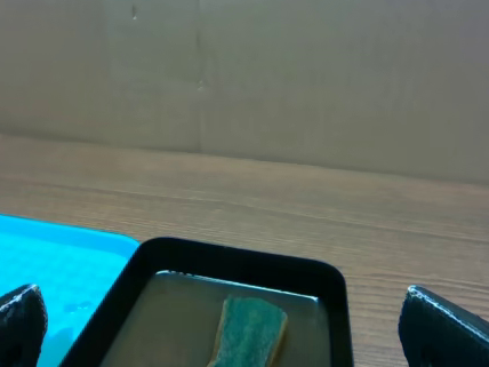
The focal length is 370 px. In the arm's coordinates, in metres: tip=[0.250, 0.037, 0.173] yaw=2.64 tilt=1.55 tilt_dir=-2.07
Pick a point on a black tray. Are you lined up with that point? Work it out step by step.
Black tray: pixel (304, 277)
Going straight down, the gripper lands: below the image
Offset right in the image ≈ 0.080 m
Offset up in the image ≈ 0.192 m
Image right, in the arm's axes = (cos(yaw), sin(yaw)) = (cos(2.64), sin(2.64)) = (-0.877, 0.481)
Image up, in the arm's axes = (-sin(yaw), cos(yaw)) = (-0.481, -0.877)
Move = offset right · image right + offset up · image up = 0.080 · (-0.877, 0.481) + 0.192 · (-0.481, -0.877) = (-0.163, -0.130) m
Target = tip + move = (0.250, 0.037) + (-0.163, -0.130) = (0.087, -0.093) m
Length of the move = √((-0.163)² + (-0.130)²) = 0.208 m
Lined up (within 0.02 m)? 0.208 ≥ 0.02, so no
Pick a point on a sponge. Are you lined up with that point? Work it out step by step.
Sponge: pixel (253, 322)
Going straight down, the gripper lands: below the image
Offset right in the image ≈ 0.030 m
Offset up in the image ≈ 0.137 m
Image right, in the arm's axes = (cos(yaw), sin(yaw)) = (cos(2.64), sin(2.64)) = (-0.877, 0.481)
Image up, in the arm's axes = (-sin(yaw), cos(yaw)) = (-0.481, -0.877)
Move = offset right · image right + offset up · image up = 0.030 · (-0.877, 0.481) + 0.137 · (-0.481, -0.877) = (-0.092, -0.106) m
Target = tip + move = (0.250, 0.037) + (-0.092, -0.106) = (0.158, -0.069) m
Length of the move = √((-0.092)² + (-0.106)²) = 0.140 m
Lined up (within 0.02 m)? 0.140 ≥ 0.02, so no
